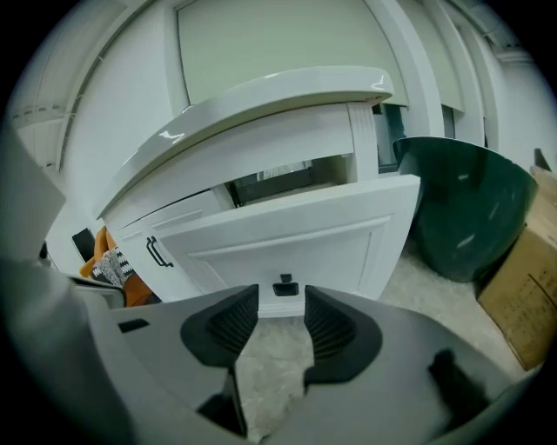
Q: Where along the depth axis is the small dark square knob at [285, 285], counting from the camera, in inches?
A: 6.0 inches
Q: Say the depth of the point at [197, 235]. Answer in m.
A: 0.120 meters
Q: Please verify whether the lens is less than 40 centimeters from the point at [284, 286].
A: yep
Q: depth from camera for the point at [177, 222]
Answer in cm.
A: 28.8 centimeters
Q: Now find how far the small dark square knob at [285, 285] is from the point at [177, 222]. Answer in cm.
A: 31.5 centimeters
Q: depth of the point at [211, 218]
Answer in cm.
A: 11.3 centimeters
